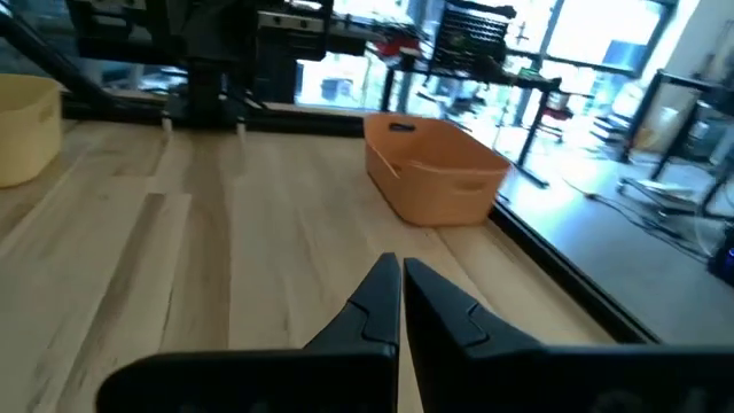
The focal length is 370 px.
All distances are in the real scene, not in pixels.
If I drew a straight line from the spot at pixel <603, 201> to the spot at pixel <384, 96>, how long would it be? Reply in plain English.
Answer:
The 3D distance between the spot at pixel <603, 201> and the spot at pixel <384, 96> comes to 2.00 m.
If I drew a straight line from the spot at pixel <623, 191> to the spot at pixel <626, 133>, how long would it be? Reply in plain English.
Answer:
The 3D distance between the spot at pixel <623, 191> and the spot at pixel <626, 133> comes to 1.16 m.
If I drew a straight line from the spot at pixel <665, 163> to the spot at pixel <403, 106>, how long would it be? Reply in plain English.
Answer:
The 3D distance between the spot at pixel <665, 163> and the spot at pixel <403, 106> comes to 2.36 m.
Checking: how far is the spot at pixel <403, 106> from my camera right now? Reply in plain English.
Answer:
The z-distance from the camera to the spot at pixel <403, 106> is 3.57 m.
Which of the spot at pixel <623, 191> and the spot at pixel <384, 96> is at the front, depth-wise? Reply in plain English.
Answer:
Between the spot at pixel <623, 191> and the spot at pixel <384, 96>, the lens is nearest to the spot at pixel <384, 96>.
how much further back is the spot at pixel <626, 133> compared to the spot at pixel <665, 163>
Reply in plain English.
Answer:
From the viewpoint, the spot at pixel <626, 133> is farther than the spot at pixel <665, 163> by approximately 0.85 m.
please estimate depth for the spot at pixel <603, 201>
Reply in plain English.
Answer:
The distance from the camera to the spot at pixel <603, 201> is 3.05 m.
